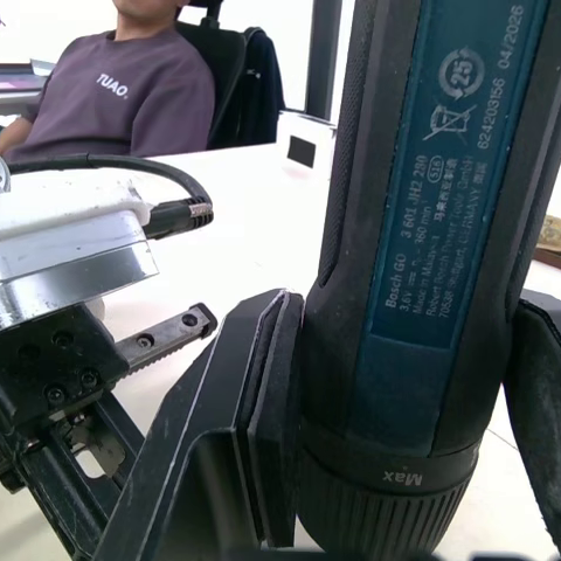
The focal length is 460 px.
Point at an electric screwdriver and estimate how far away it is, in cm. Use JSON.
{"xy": [463, 88], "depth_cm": 6.1}
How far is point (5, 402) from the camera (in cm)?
11.5
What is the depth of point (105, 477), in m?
0.122
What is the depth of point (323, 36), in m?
0.882
